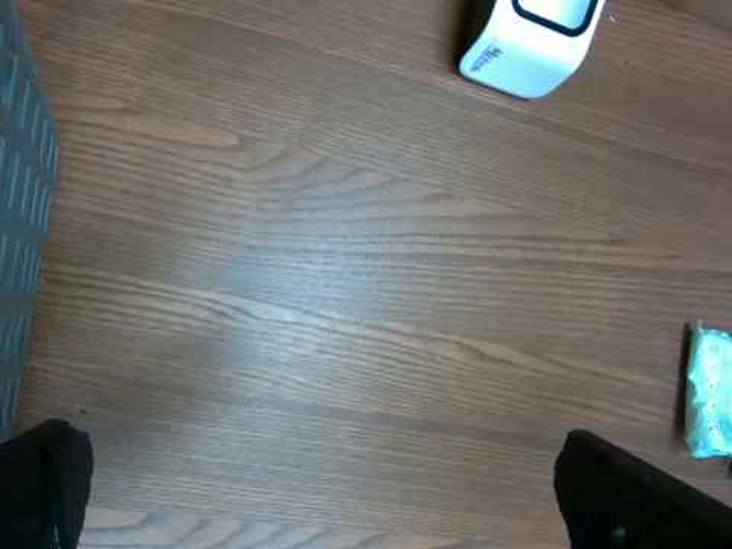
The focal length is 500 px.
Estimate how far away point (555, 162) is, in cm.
45.5
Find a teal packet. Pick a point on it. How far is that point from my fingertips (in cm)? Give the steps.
Where the fingertips would meet: pixel (315, 451), depth ~ 9.5 cm
Teal packet: pixel (725, 371), depth ~ 45.9 cm
Ahead = object depth - fingertip depth = 45.9 - 9.5 = 36.4 cm
Right of the fingertips ~ 38.0 cm
Down from the fingertips ~ 5.5 cm
Total distance = sqrt(ahead**2 + right**2 + down**2) = sqrt(36.4**2 + 38.0**2 + 5.5**2) = 52.9 cm
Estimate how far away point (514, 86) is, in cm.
42.9
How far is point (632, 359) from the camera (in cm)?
46.1
